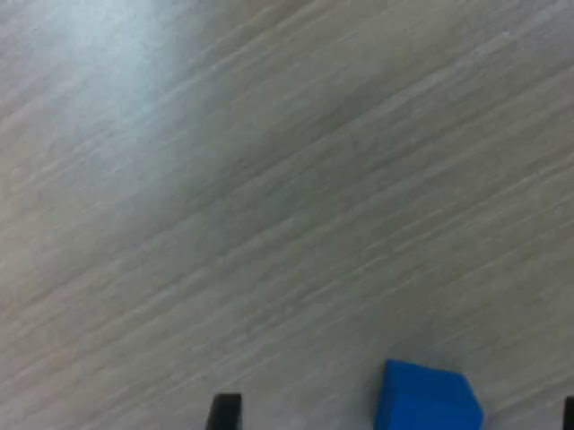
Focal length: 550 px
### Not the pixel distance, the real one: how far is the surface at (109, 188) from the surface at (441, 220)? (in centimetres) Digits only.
10.7

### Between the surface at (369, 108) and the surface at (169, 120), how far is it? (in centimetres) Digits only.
6.3

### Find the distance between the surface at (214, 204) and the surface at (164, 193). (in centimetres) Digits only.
1.7

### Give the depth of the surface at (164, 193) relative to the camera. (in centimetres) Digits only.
17.9

